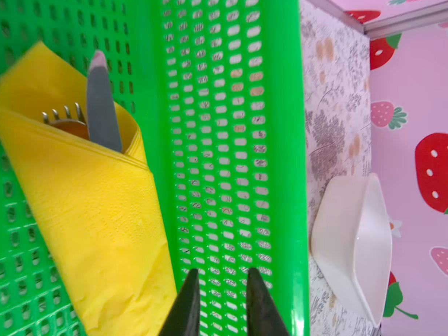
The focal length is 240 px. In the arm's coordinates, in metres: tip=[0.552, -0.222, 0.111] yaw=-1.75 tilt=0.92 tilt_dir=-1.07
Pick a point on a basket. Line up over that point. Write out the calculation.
Basket: at (218, 100)
Where the gripper would land: (140, 242)
Offset right in the image ≈ 0.030 m
Offset up in the image ≈ 0.076 m
Image right, in the arm's axes = (cos(yaw), sin(yaw)) = (cos(-1.75), sin(-1.75)) = (-0.178, -0.984)
Image up, in the arm's axes = (-sin(yaw), cos(yaw)) = (0.984, -0.178)
Move = offset right × image right + offset up × image up = 0.030 × (-0.178, -0.984) + 0.076 × (0.984, -0.178) = (0.069, -0.043) m
New position = tip + move = (0.552, -0.222) + (0.069, -0.043) = (0.621, -0.265) m
Distance to move = √(0.069² + (-0.043)²) = 0.081 m
Lined up to begin with (within 0.02 m)? 0.081 ≥ 0.02, so no
